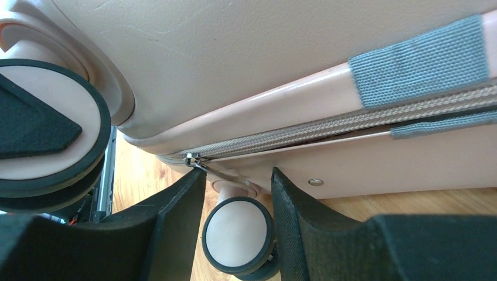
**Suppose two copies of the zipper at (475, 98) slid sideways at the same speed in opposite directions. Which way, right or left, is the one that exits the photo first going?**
right

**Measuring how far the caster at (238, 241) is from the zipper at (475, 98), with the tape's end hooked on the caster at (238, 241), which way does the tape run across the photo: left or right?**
right

